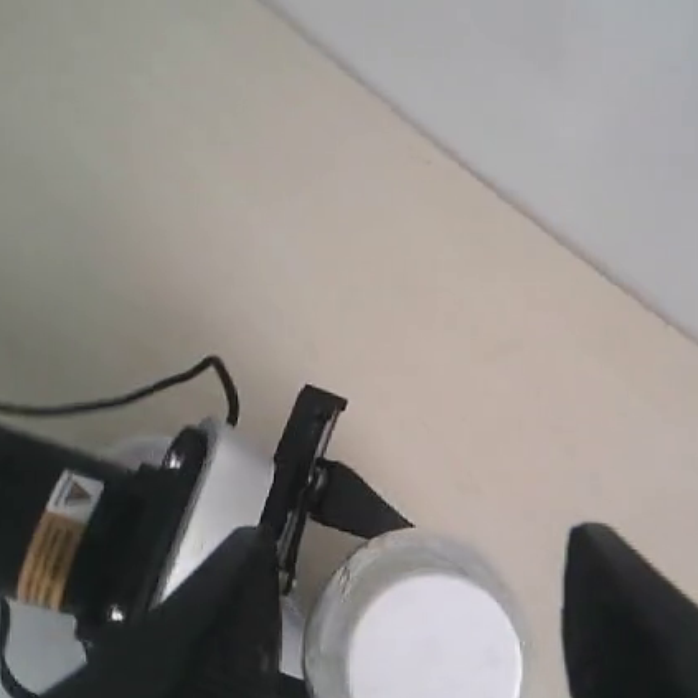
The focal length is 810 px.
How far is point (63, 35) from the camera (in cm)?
55.0
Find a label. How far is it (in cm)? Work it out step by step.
Pixel: (75, 497)
Edge pixels: (34, 604), (81, 475)
Size in pixels = √((81 - 34)² + (604 - 475)²) = 137 px
Real size ≈ 4.6 cm
Distance from the camera = focal length × real size / size in pixels = 810 × 4.6 / 137 = 27.2 cm
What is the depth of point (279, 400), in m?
0.440
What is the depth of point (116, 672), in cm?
7.9
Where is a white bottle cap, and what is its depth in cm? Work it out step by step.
Pixel: (434, 647)
Edge pixels: (347, 667), (522, 667)
Size in pixels = 522 - 347 = 175 px
Real size ≈ 3.4 cm
Distance from the camera = focal length × real size / size in pixels = 810 × 3.4 / 175 = 15.7 cm
